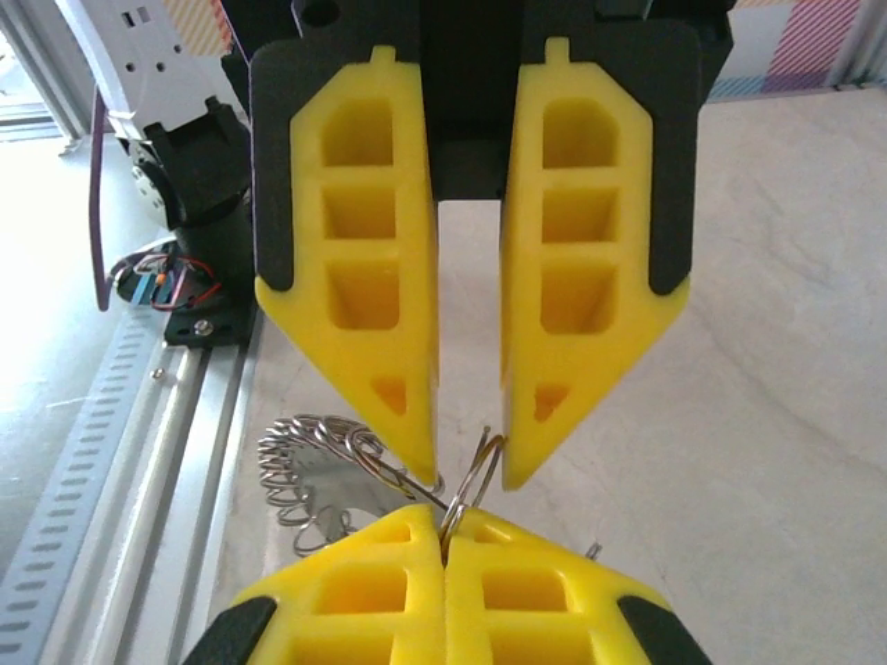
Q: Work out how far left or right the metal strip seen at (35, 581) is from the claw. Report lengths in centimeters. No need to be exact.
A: Left: 24 cm.
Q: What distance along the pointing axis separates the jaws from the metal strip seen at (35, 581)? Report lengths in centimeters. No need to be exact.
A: About 15 cm.
